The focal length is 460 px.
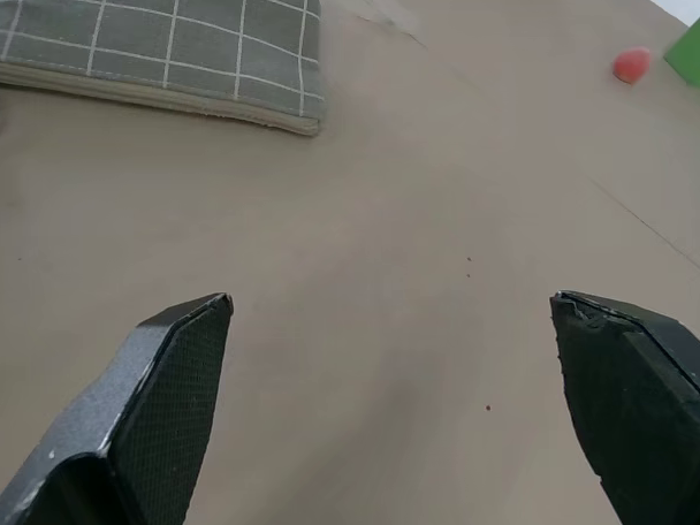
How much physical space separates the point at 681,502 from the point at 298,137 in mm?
270

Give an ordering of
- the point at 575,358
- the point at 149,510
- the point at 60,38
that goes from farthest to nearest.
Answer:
the point at 60,38 > the point at 575,358 > the point at 149,510

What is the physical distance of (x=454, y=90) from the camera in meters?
0.385

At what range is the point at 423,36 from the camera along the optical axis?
41.7 centimetres

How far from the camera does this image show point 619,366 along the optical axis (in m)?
0.073

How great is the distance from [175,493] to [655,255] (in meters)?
0.381

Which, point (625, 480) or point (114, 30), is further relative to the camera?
point (114, 30)

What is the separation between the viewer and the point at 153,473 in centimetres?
6.3

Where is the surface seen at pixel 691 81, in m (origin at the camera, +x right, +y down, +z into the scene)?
(0.406, -0.216, 0.536)

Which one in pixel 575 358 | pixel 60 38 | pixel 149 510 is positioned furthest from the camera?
pixel 60 38

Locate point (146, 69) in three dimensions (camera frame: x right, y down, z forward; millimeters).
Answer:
(-110, -105, 245)

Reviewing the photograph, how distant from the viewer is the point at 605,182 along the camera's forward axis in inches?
14.80

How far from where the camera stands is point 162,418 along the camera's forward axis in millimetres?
66

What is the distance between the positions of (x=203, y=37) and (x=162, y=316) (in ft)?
0.782

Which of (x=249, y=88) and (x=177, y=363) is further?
(x=249, y=88)

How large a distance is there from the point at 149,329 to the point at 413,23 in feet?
1.421

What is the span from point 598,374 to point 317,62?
284 mm

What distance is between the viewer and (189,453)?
0.075 m

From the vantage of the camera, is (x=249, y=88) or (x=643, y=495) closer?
(x=643, y=495)

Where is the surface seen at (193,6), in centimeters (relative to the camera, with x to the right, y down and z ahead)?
(-9.3, -15.3, 26.9)

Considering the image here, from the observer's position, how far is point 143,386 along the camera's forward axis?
0.204 ft

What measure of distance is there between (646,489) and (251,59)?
0.281 metres

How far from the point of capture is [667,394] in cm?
6.3
